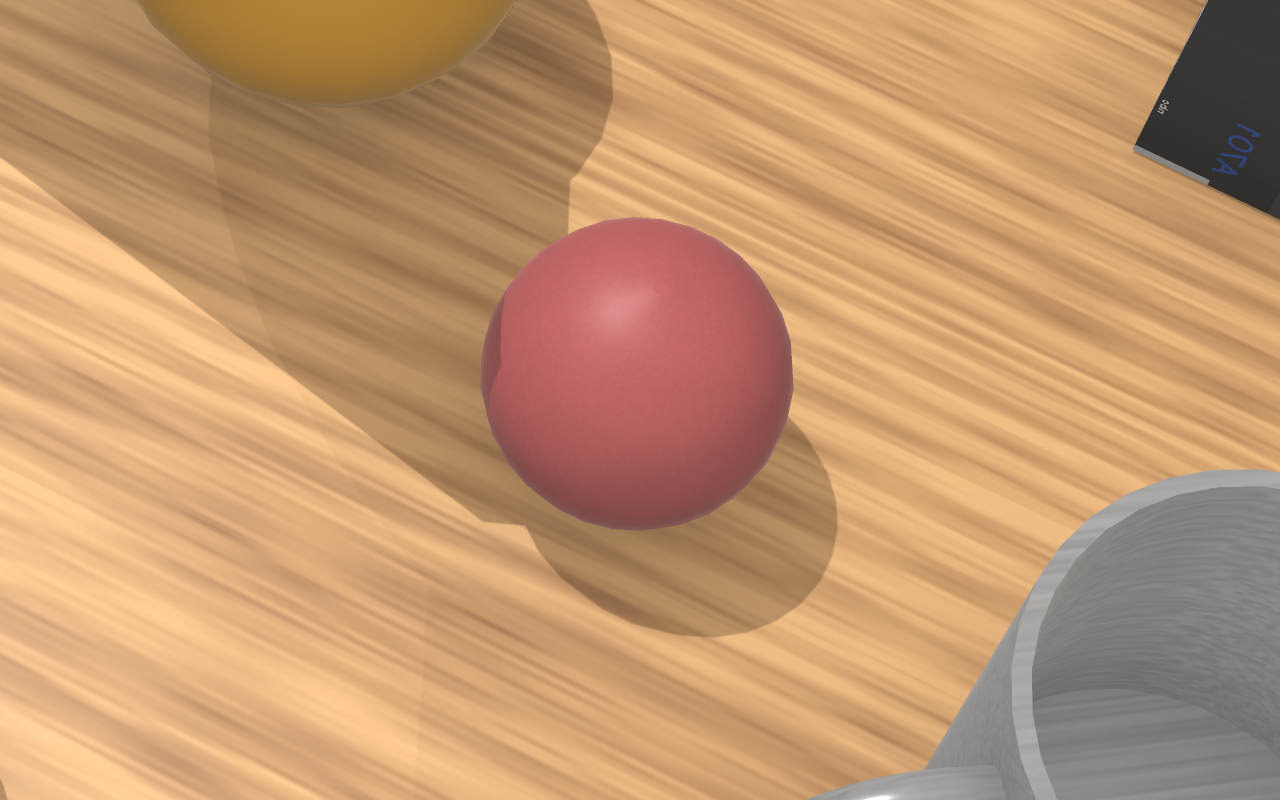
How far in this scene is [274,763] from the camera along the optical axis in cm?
44.0

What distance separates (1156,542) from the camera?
0.415 m

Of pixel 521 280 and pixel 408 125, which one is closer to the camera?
pixel 521 280

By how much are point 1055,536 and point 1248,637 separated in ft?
0.167

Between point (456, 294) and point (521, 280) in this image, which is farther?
point (456, 294)

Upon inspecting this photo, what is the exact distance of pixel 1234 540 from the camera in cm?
41.9

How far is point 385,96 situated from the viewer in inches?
19.22

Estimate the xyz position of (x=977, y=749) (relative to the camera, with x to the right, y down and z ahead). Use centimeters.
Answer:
(5.0, 5.2, 39.6)

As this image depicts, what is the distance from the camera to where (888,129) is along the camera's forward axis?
20.75 inches

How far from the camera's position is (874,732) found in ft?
1.505

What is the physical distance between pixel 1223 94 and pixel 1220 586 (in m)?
0.119

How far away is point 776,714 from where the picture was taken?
458 millimetres

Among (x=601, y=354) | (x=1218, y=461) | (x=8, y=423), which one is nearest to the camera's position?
(x=601, y=354)

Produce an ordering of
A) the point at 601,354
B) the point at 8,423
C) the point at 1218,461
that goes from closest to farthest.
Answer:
the point at 601,354 < the point at 8,423 < the point at 1218,461

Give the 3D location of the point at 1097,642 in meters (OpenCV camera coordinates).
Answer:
(0.076, 0.040, 0.446)

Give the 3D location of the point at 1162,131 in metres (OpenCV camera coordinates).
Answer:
(0.103, -0.053, 0.525)

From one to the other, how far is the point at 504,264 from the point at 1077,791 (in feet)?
0.466

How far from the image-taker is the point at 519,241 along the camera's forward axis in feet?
1.642

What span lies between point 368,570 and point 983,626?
0.109 meters

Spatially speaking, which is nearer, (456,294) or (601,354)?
(601,354)

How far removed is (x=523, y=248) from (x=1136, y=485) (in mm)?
122

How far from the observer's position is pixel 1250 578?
1.405ft

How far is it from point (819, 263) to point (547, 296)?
0.280ft
